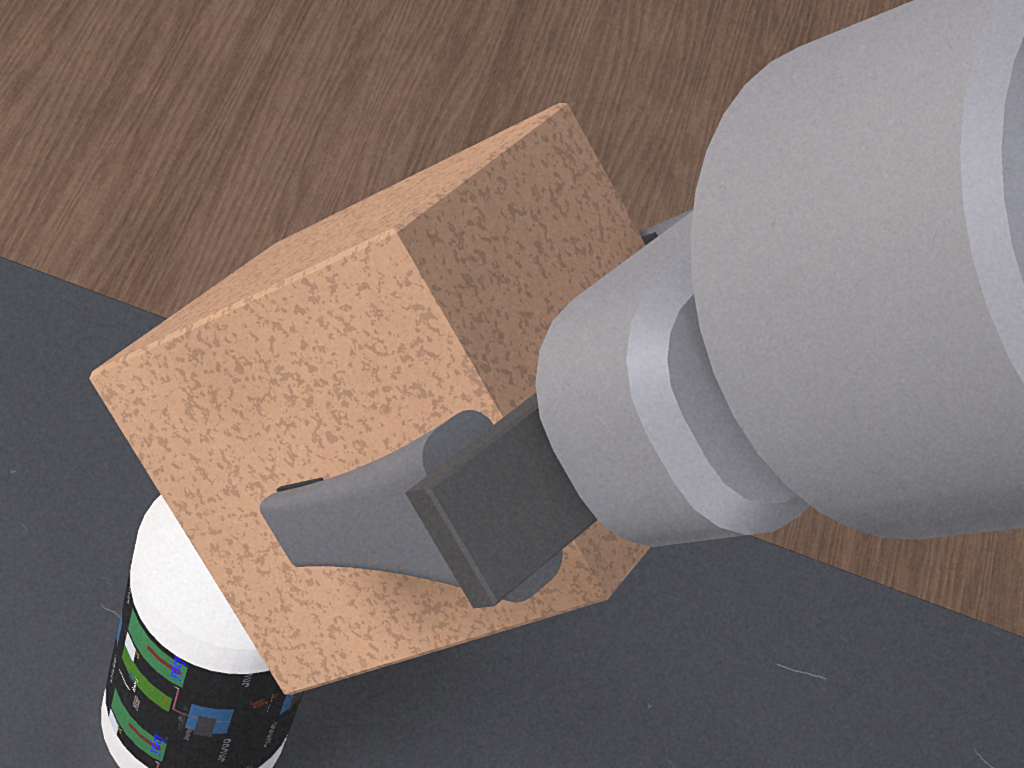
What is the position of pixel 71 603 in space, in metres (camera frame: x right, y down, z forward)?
(-0.148, 0.074, 0.705)

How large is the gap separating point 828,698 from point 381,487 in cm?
49.8

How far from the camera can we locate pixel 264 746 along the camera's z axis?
0.66 metres

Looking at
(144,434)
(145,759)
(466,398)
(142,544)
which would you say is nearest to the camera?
(466,398)

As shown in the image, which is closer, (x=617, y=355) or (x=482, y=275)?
(x=617, y=355)

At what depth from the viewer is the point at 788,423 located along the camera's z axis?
0.25 m

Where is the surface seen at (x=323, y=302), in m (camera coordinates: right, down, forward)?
(-0.030, -0.013, 0.333)

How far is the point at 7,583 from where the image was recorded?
0.70 m

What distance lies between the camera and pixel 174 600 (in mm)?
591

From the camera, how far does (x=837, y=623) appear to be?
2.558 ft

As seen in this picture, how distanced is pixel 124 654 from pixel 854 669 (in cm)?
28.0

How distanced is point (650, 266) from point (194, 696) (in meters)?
0.38

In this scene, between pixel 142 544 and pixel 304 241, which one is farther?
pixel 142 544

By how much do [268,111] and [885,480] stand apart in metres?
1.76

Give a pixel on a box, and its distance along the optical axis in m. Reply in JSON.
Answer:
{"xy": [370, 381], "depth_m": 0.335}

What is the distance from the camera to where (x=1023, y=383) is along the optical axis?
0.22 m

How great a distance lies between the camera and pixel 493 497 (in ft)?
0.89

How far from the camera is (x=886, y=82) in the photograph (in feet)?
0.77
